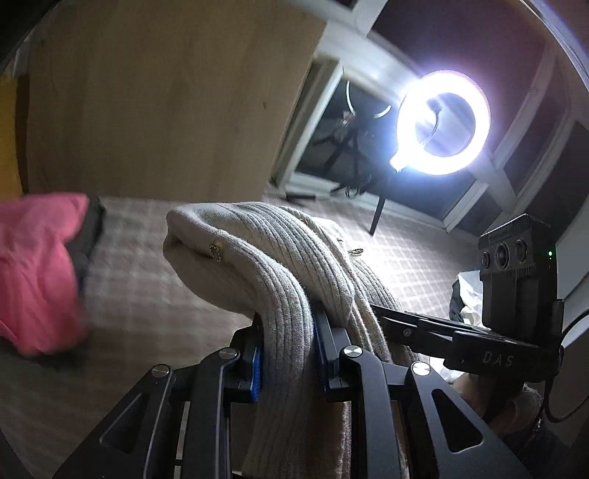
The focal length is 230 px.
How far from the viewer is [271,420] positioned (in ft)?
0.24

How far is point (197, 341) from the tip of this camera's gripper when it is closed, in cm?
18.8

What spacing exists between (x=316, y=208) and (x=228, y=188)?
0.24m

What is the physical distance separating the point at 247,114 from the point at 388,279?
0.45 meters

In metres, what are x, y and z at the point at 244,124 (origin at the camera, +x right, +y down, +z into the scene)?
(-0.077, -0.197, 0.320)

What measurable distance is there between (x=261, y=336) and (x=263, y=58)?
13.69 inches

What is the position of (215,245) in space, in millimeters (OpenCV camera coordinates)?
(-40, -1, 112)

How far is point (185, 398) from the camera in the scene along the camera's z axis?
0.06m

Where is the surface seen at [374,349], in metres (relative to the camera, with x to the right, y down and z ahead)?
(0.041, 0.052, 0.102)

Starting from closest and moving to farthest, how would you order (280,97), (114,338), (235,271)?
(235,271), (114,338), (280,97)

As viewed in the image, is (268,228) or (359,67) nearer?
(268,228)

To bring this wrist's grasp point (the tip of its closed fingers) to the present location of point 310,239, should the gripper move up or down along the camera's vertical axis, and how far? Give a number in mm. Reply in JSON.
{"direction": "up", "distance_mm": 39}

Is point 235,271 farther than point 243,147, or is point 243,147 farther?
point 243,147

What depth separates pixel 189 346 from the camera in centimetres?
24.1

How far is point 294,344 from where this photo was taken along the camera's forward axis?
0.09 metres

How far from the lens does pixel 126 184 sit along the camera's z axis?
0.32 metres

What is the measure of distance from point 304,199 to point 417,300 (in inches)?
14.88

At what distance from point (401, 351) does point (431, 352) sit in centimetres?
2.0

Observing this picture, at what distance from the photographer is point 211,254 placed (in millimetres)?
114

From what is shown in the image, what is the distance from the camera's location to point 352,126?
50.3 cm

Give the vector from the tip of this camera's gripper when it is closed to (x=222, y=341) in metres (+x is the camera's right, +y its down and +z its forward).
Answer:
(-0.090, 0.085, 0.134)

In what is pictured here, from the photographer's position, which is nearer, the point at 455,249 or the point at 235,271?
the point at 235,271

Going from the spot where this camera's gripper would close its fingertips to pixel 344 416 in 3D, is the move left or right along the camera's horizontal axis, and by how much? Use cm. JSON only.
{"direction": "right", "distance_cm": 2.3}

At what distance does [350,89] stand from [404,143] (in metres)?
0.18

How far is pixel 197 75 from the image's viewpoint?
0.753 ft

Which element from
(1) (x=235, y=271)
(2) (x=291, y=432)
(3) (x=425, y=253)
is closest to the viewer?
(2) (x=291, y=432)

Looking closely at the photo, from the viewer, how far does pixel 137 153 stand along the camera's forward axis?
0.29 meters
